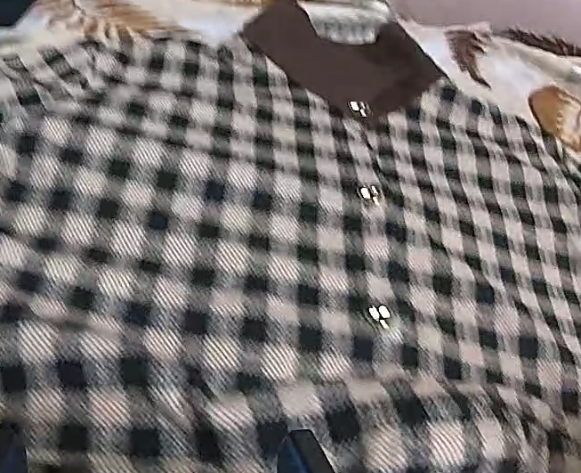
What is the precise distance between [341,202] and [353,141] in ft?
0.23

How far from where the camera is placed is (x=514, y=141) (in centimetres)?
41.7

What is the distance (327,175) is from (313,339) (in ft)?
0.39

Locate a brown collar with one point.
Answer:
[316,58]

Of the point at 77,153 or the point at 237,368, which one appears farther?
the point at 77,153

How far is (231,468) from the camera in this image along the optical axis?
0.17 m

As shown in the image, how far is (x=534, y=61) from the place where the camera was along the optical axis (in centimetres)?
60.2

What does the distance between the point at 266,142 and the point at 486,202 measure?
15.5 cm

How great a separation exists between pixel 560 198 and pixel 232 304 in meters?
0.27

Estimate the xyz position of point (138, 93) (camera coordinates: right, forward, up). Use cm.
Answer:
(-9.7, 34.6, 9.7)

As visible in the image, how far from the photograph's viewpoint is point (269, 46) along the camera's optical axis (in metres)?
0.41

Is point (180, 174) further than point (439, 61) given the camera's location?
No

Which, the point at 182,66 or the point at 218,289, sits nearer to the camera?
the point at 218,289

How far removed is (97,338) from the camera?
197 millimetres

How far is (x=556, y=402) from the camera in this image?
25.9 cm

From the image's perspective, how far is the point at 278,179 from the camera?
311 mm

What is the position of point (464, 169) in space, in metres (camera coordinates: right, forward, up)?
(0.128, 0.384, 0.050)

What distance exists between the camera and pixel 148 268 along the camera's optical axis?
0.839ft
